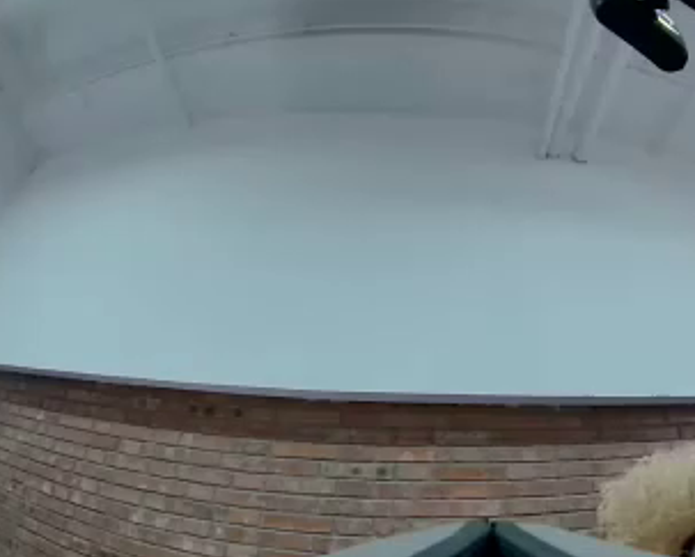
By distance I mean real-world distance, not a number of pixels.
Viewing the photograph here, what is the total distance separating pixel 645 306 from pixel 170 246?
81.68 inches

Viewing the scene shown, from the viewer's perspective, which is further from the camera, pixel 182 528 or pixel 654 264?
pixel 654 264

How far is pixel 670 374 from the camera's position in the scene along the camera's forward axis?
0.837m

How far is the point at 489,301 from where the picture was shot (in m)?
1.174

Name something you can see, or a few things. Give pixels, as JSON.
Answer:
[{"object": "scrubber", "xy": [677, 496]}]

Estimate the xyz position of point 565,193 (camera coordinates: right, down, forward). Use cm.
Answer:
(102.4, -47.1, 149.1)

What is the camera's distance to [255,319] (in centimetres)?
131.1

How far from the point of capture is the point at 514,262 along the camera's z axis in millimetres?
1268

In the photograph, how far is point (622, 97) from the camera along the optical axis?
154.8 centimetres

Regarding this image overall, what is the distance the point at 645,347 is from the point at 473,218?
897 mm

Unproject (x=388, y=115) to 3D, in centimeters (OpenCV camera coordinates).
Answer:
(19.8, -97.8, 208.7)

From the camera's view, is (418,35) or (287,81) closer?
(418,35)

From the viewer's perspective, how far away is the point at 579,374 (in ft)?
3.051

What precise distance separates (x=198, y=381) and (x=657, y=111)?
2703 mm

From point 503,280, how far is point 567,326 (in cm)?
30.3

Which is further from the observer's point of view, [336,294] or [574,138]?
[574,138]

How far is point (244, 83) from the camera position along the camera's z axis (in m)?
2.187

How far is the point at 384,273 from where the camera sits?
1.332 meters
